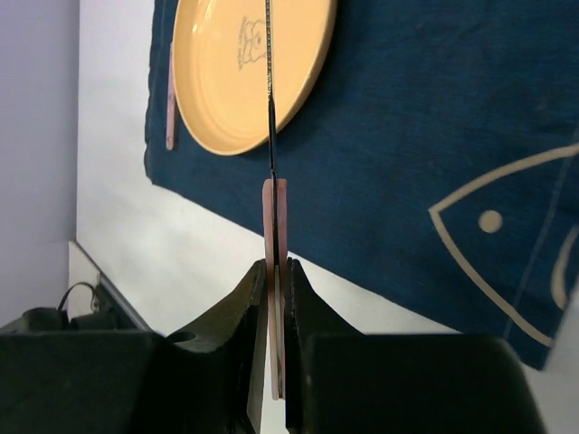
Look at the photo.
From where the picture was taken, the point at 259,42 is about 0.292 metres away.
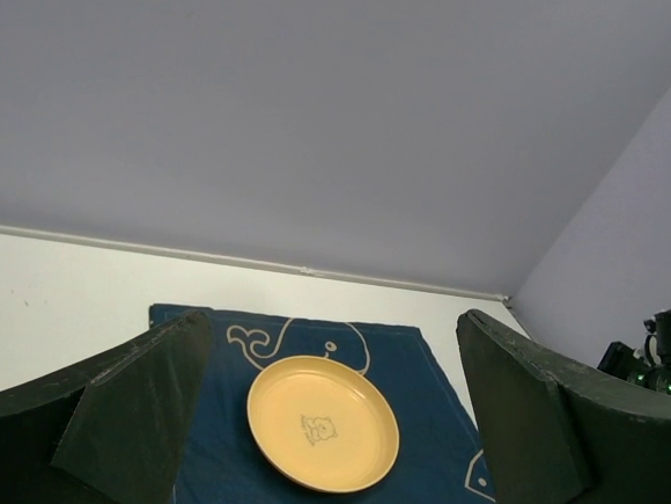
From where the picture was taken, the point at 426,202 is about 0.862 metres away.
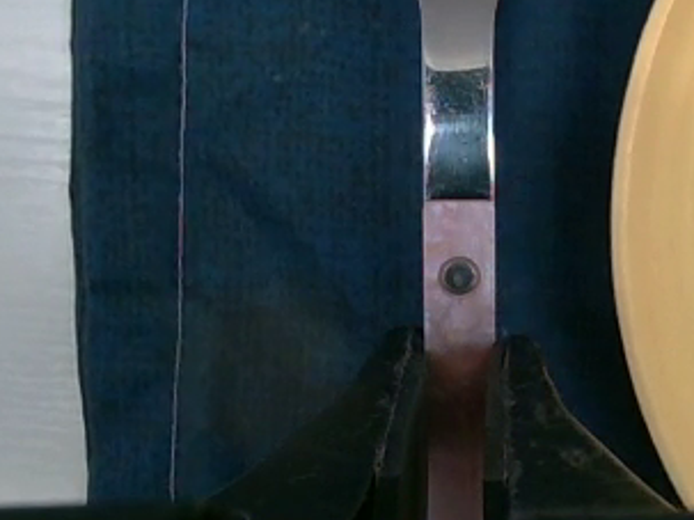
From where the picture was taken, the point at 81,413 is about 0.191 metres away.
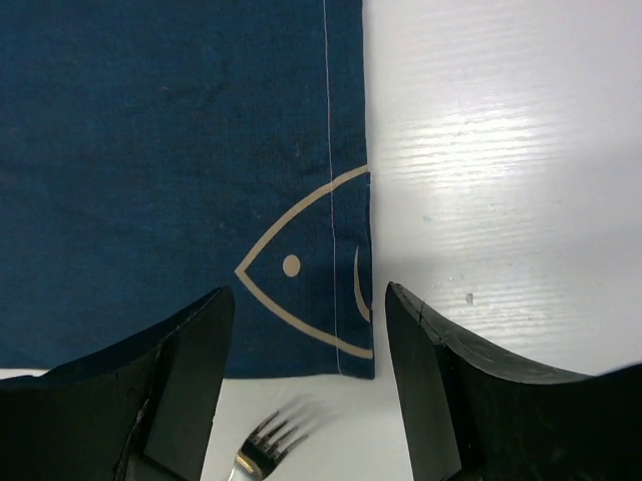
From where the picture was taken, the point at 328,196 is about 0.203 metres away.
